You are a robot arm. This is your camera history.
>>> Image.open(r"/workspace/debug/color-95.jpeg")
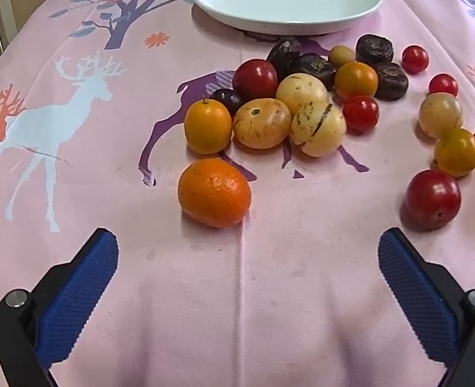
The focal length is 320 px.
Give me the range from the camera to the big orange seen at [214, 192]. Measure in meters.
~0.184 metres
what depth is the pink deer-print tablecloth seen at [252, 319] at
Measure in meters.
~0.176 metres
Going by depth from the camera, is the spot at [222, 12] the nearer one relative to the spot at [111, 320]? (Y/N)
N
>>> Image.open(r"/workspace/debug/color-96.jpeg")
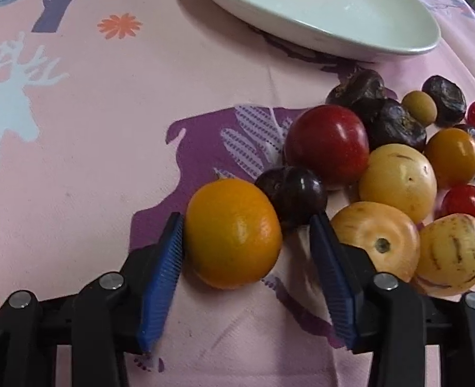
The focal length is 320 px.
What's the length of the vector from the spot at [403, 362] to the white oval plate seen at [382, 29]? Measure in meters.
~0.292 metres
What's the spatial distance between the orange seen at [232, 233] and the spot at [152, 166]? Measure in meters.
~0.061 metres
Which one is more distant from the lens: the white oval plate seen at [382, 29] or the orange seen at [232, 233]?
The white oval plate
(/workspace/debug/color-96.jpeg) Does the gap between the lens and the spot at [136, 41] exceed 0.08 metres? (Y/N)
Y
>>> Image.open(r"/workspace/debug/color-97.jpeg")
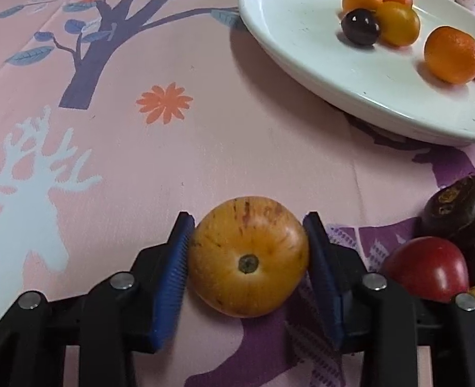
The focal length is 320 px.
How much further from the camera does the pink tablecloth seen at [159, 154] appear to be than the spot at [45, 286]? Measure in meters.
~0.041 metres
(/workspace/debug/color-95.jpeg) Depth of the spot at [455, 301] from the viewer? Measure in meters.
~0.067 metres
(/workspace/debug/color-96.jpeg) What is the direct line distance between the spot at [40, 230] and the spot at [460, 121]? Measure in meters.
~0.276 metres
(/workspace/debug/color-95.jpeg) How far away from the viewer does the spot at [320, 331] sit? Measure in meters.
~0.167 metres
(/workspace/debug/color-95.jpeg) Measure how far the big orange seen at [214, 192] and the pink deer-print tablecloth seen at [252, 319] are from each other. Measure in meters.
~0.078 metres
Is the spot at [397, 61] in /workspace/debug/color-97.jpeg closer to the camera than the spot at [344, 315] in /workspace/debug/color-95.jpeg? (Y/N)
N
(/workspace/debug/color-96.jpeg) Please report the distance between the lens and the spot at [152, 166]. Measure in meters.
~0.146 metres
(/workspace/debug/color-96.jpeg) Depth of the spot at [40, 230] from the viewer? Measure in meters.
~0.118 metres
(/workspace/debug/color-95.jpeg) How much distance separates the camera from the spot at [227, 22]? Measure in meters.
~0.311 metres
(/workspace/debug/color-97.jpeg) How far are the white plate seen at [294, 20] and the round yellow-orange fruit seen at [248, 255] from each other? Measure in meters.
~0.201 metres
